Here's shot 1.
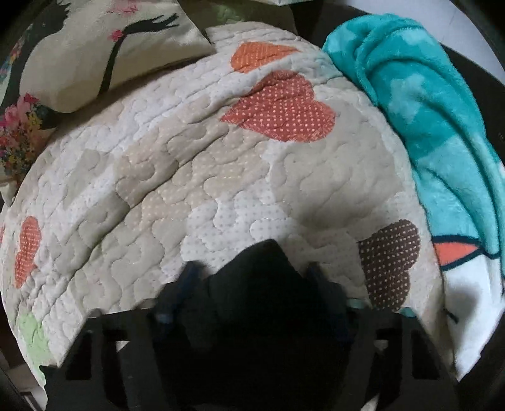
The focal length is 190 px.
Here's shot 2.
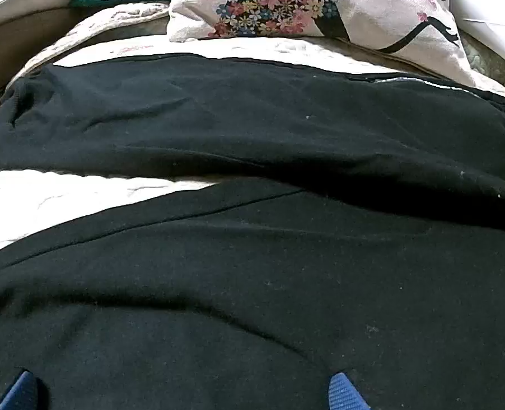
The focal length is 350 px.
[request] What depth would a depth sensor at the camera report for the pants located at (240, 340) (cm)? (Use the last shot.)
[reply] about 10.6 centimeters
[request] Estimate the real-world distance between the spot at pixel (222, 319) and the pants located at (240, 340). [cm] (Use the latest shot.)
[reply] about 1.0 centimeters
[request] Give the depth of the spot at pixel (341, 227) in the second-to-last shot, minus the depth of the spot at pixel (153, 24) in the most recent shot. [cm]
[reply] -25.7 centimeters
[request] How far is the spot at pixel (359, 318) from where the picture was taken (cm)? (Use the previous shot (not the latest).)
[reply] about 6.3 centimeters
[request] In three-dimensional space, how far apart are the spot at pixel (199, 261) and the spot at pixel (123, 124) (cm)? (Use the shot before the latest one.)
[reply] about 14.7 centimeters
